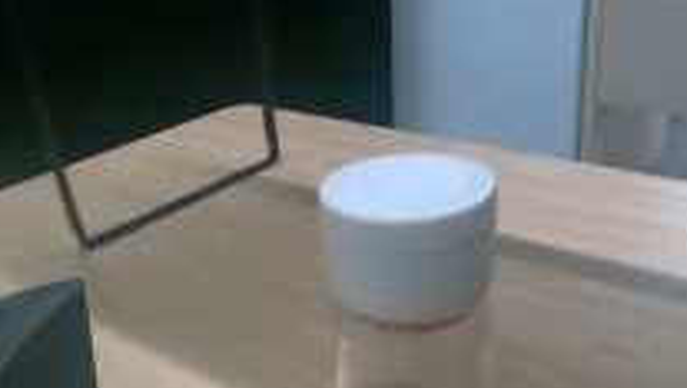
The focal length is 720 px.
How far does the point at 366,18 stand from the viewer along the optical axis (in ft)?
6.646

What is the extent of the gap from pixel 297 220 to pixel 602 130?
1.399 metres

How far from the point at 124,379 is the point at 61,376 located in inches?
15.13

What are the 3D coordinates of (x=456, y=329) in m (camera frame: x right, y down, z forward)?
(0.043, 0.052, 0.271)

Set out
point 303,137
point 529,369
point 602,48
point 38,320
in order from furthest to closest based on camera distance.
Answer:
point 602,48
point 303,137
point 529,369
point 38,320

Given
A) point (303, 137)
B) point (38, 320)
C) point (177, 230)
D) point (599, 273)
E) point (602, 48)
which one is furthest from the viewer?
point (602, 48)

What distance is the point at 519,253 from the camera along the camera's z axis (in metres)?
0.553

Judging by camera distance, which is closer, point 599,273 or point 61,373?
point 61,373

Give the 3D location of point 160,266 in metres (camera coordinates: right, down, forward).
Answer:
(-0.144, 0.059, 0.581)

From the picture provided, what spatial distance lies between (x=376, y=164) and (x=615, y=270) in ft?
0.968

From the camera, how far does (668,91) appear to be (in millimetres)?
1611

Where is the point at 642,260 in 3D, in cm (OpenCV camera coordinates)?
(22.6, 5.0, 53.2)

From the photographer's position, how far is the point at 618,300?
48.2 centimetres

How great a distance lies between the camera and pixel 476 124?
2.012 metres

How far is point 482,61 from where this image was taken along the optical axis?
1930mm

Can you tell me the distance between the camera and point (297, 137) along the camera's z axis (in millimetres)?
862

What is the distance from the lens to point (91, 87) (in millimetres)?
1524

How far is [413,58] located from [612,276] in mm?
1629

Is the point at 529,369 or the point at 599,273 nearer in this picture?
the point at 529,369

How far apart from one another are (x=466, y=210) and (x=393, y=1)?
189.4 centimetres

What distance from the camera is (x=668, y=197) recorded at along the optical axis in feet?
2.079

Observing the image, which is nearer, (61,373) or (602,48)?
(61,373)

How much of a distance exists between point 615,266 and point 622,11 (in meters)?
1.269
